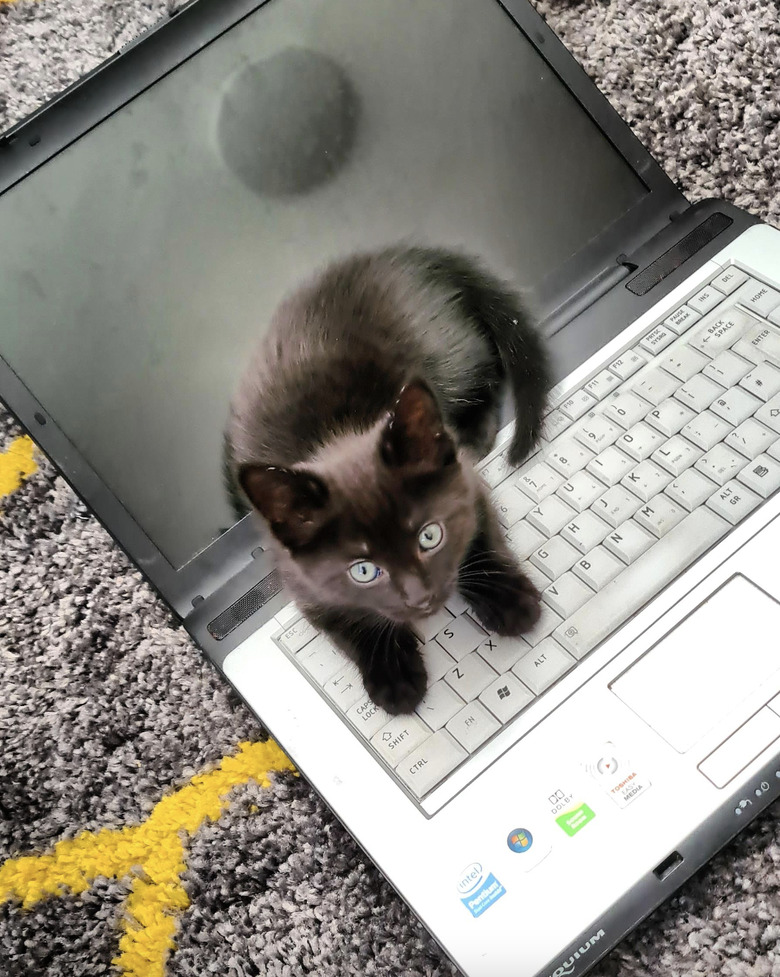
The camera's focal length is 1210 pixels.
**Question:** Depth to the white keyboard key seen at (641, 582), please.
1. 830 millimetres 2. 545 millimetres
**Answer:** 2

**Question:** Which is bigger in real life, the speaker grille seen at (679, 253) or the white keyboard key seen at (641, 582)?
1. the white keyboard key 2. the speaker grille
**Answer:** 1

